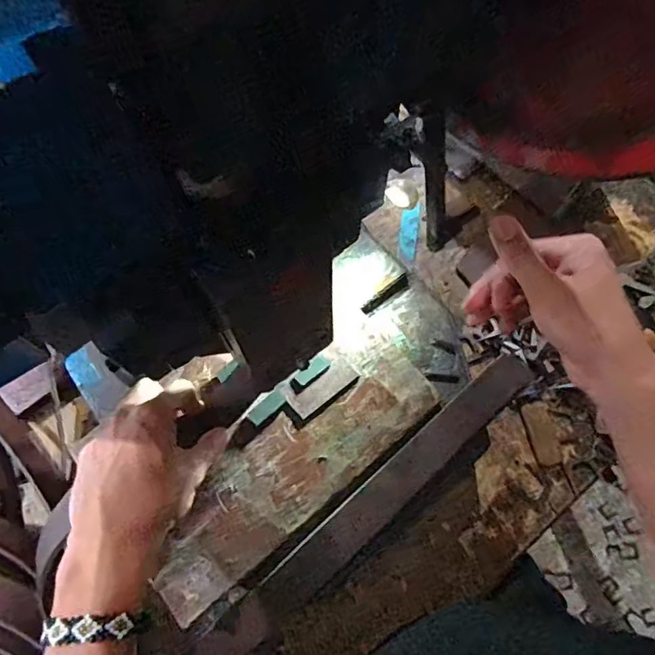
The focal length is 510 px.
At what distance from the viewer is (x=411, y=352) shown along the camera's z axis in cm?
49.3

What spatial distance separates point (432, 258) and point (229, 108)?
1.229ft

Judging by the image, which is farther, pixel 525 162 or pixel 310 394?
pixel 310 394

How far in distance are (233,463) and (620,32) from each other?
15.15 inches

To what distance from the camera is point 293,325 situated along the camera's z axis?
36.1 centimetres

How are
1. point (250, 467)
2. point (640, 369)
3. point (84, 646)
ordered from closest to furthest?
1. point (84, 646)
2. point (640, 369)
3. point (250, 467)

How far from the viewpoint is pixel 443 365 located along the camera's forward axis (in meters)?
0.485

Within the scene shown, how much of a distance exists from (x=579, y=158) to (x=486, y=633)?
442mm

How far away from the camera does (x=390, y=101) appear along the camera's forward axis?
313 mm

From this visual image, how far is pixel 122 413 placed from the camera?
14.51 inches

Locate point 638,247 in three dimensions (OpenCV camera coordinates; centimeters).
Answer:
(38.9, -9.9, 63.7)

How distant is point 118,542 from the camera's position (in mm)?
307

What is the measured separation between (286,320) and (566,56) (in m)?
0.222

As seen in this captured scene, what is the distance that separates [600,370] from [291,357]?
203 millimetres

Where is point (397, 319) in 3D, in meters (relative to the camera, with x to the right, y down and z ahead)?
(0.069, -0.008, 0.505)

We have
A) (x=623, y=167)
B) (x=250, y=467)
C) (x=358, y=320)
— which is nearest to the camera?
(x=623, y=167)

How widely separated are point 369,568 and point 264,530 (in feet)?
0.498

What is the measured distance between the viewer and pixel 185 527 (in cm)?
41.1

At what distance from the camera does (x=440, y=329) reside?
501mm

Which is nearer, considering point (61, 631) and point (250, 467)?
point (61, 631)

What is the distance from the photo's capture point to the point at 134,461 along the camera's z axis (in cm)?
33.8

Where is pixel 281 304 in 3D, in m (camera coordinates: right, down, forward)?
(-0.032, -0.016, 0.355)

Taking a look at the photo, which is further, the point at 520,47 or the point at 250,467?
the point at 250,467
